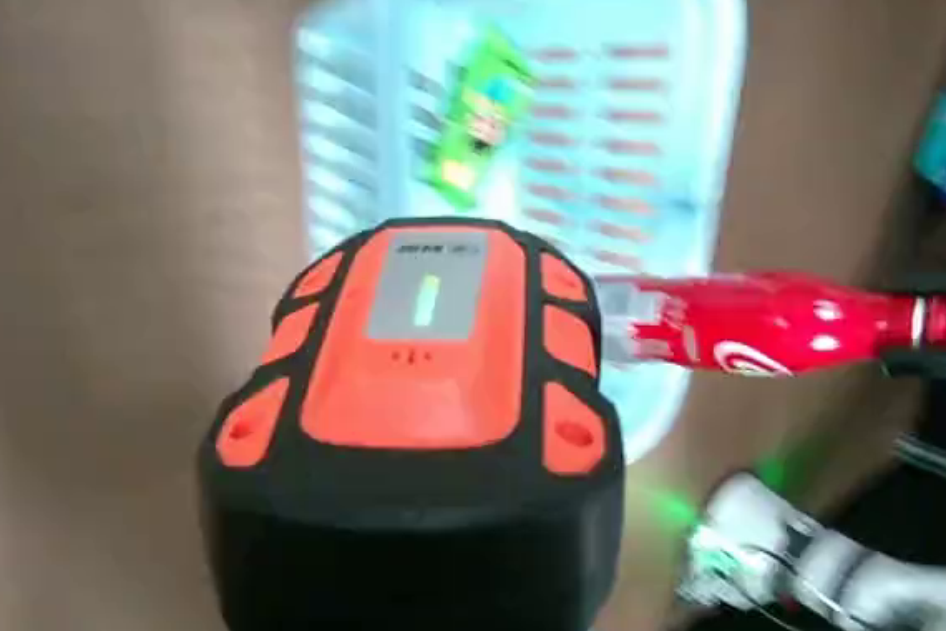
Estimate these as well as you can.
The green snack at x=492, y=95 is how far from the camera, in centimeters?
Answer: 47.3 centimeters or so.
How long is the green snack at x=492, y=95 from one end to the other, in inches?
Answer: It comes to about 4.6 inches.
